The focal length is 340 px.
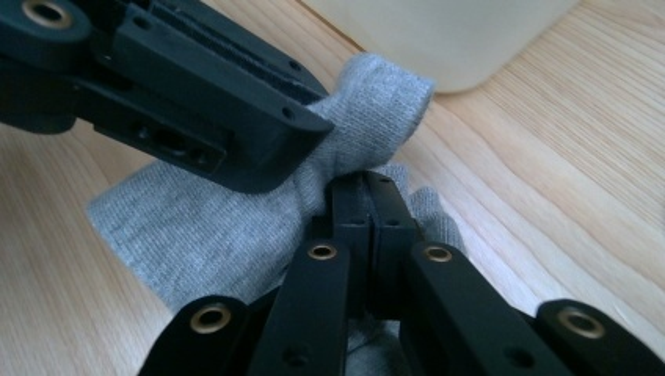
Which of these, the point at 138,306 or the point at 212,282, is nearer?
the point at 212,282

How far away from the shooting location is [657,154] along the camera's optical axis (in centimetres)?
12.8

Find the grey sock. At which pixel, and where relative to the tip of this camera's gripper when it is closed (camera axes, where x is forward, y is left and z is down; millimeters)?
(236,227), offset (-30, 32, 3)

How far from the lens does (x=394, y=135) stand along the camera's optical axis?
0.076 m

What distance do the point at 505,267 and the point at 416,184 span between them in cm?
4.0

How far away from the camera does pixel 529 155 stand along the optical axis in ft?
0.423

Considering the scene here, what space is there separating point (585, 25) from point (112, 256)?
219 millimetres

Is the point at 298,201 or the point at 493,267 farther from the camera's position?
the point at 493,267

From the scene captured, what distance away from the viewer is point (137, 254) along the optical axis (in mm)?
75

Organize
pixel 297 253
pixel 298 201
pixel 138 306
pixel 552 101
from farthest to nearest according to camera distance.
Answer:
1. pixel 552 101
2. pixel 138 306
3. pixel 298 201
4. pixel 297 253

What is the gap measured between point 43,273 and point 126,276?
0.095 feet

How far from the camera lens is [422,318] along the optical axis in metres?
0.065

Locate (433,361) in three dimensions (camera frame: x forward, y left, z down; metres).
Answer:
(0.061, -0.018, 0.031)

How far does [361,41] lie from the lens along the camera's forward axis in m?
0.144

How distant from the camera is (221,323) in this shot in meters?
0.053

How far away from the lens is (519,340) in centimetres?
4.7

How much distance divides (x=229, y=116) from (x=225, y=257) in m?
0.034

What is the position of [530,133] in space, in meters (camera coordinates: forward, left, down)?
(0.133, -0.078, -0.021)
